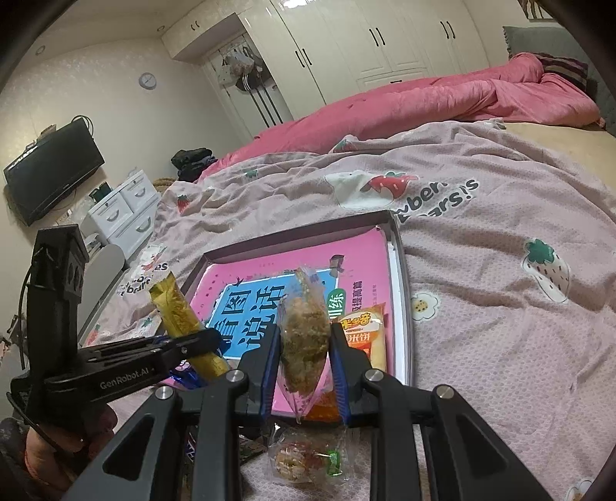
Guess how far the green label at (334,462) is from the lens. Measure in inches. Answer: roughly 4.1 inches
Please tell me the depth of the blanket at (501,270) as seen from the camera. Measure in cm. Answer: roughly 16.4 centimetres
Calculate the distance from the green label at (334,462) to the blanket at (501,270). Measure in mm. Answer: roughly 208 millimetres
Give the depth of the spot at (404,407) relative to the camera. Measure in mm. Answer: roughly 60 millimetres
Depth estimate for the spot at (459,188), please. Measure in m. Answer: roughly 0.231 metres
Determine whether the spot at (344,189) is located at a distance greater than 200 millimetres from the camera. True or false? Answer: true
